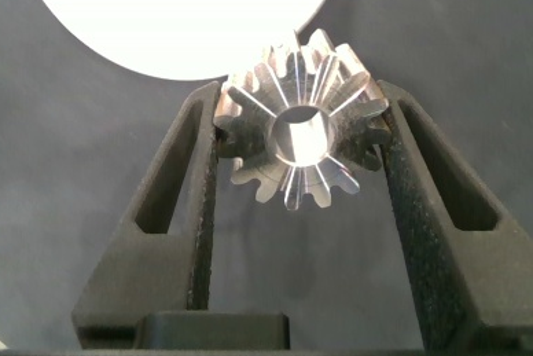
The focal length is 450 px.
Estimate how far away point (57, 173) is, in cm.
21.9
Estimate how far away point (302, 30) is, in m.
0.186
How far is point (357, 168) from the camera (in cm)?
10.8
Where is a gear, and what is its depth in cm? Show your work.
Location: (298, 145)
Edge pixels: (233, 176), (370, 78)
Apparent size = √((370 - 233)² + (176 - 78)²) = 168 px
Real size ≈ 4.1 cm
Depth = focal length · real size / apparent size = 450 · 4.1 / 168 = 11.0 cm
